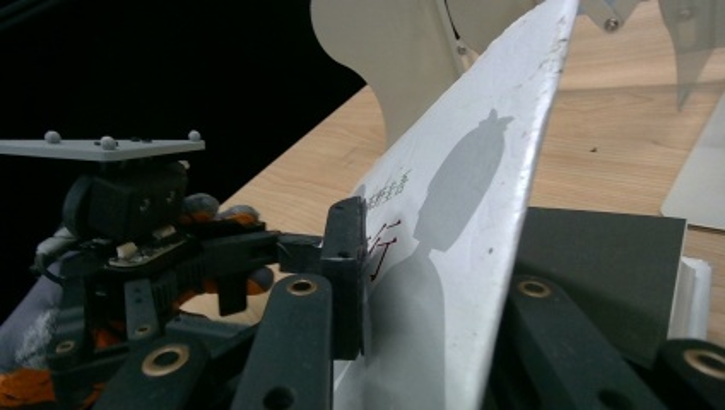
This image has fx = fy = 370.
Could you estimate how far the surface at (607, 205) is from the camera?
Its depth is about 21.1 cm.
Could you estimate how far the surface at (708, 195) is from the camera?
Its depth is about 18.5 cm.
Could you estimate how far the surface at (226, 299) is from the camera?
Its depth is about 21.8 cm.
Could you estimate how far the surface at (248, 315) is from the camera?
Its depth is about 29.2 cm.
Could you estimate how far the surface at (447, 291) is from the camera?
Its depth is about 7.1 cm.
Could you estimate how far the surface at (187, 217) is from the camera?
Its depth is about 21.9 cm.
